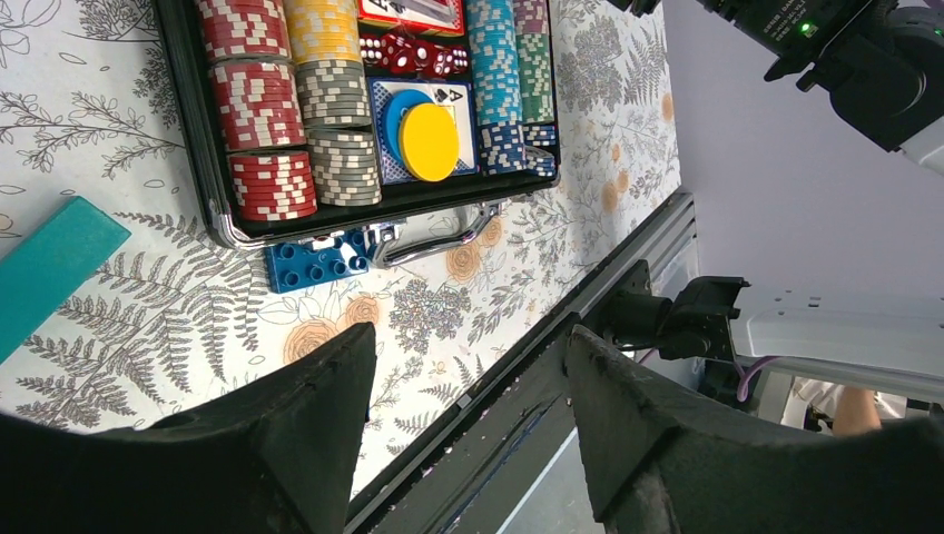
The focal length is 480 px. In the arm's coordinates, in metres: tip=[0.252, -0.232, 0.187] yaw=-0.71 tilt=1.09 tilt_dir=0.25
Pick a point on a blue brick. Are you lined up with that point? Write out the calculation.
Blue brick: pixel (314, 261)
Where the gripper would land if it went straight down: (238, 292)
Offset right in the image ≈ 0.041 m
Offset up in the image ≈ 0.017 m
Image right, in the arm's axes = (cos(yaw), sin(yaw)) = (cos(-0.71), sin(-0.71)) = (0.758, -0.652)
Image up, in the arm's axes = (-sin(yaw), cos(yaw)) = (0.652, 0.758)
Move = offset right · image right + offset up · image up = 0.041 · (0.758, -0.652) + 0.017 · (0.652, 0.758) = (0.042, -0.014) m
Target = tip + move = (0.252, -0.232) + (0.042, -0.014) = (0.294, -0.246) m
Distance to move = √(0.042² + (-0.014)²) = 0.044 m
Lined up (within 0.02 m)? 0.044 ≥ 0.02, so no
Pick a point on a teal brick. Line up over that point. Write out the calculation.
Teal brick: pixel (45, 273)
Where the gripper would land if it went straight down: (238, 292)
Offset right in the image ≈ -0.083 m
Offset up in the image ≈ 0.016 m
Image right, in the arm's axes = (cos(yaw), sin(yaw)) = (cos(-0.71), sin(-0.71)) = (0.758, -0.652)
Image up, in the arm's axes = (-sin(yaw), cos(yaw)) = (0.652, 0.758)
Move = offset right · image right + offset up · image up = -0.083 · (0.758, -0.652) + 0.016 · (0.652, 0.758) = (-0.052, 0.066) m
Target = tip + move = (0.252, -0.232) + (-0.052, 0.066) = (0.200, -0.166) m
Distance to move = √((-0.052)² + 0.066²) = 0.084 m
Lined up before moving (within 0.02 m)? 0.084 ≥ 0.02, so no
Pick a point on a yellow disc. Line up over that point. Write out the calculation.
Yellow disc: pixel (429, 144)
Where the gripper would land if it went straight down: (238, 292)
Offset right in the image ≈ 0.106 m
Offset up in the image ≈ 0.092 m
Image right, in the arm's axes = (cos(yaw), sin(yaw)) = (cos(-0.71), sin(-0.71)) = (0.758, -0.652)
Image up, in the arm's axes = (-sin(yaw), cos(yaw)) = (0.652, 0.758)
Move = offset right · image right + offset up · image up = 0.106 · (0.758, -0.652) + 0.092 · (0.652, 0.758) = (0.140, 0.001) m
Target = tip + move = (0.252, -0.232) + (0.140, 0.001) = (0.392, -0.231) m
Distance to move = √(0.140² + 0.001²) = 0.140 m
Lined up before moving (within 0.02 m)? 0.140 ≥ 0.02, so no
